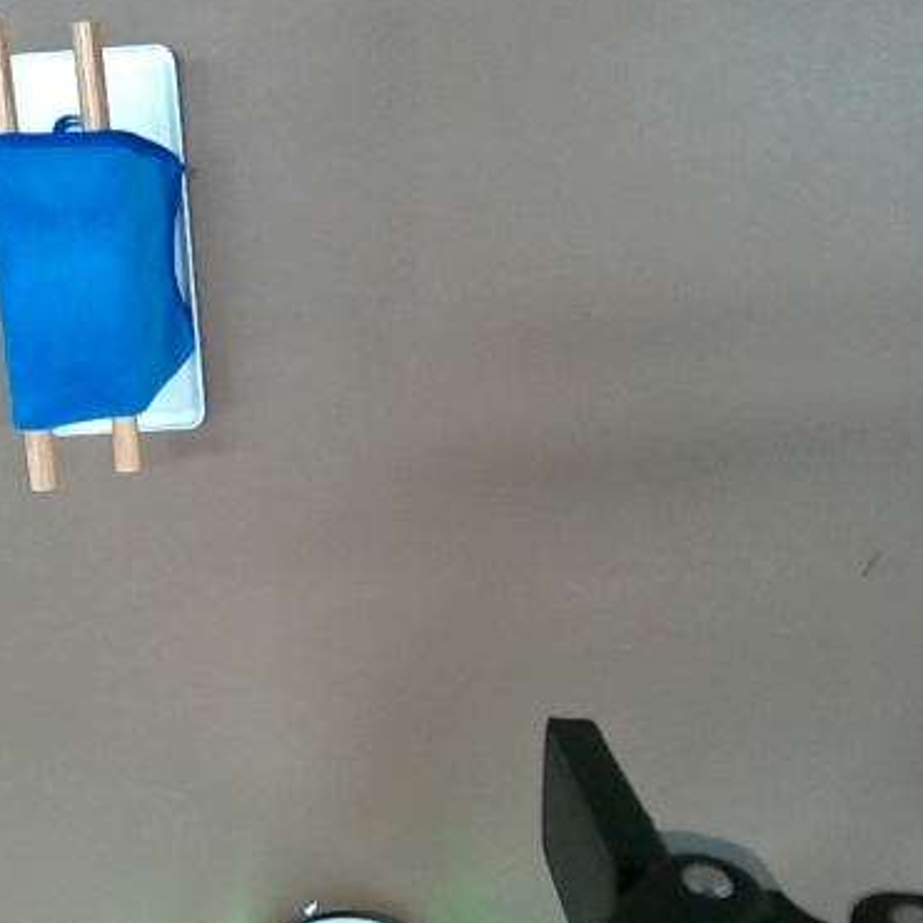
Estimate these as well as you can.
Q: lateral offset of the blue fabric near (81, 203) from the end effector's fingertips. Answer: Estimate: 11.4 cm left.
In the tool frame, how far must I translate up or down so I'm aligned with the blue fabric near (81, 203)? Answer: You'd move 14.1 cm up.
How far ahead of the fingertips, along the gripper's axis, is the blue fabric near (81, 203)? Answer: Looks like 35.0 cm.
